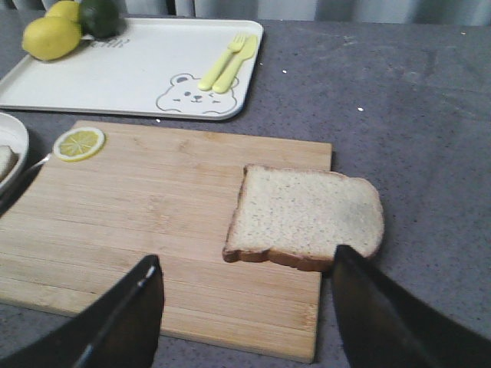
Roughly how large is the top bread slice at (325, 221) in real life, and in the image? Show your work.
Actual size ≈ 13.6 cm
Edges: (234, 211), (383, 228)
Size in the image = √((383 - 234)² + (228 - 211)²) = 150 px
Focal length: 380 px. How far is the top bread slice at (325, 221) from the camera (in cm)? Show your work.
Depth = focal length · actual size / size in the image = 380 · 13.6 / 150 = 34.5 cm
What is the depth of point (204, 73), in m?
0.575
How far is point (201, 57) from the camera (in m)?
0.607
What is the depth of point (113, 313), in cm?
8.0
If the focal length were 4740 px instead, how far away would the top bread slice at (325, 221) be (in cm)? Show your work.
Depth = focal length · actual size / size in the image = 4740 · 13.6 / 150 = 429.8 cm
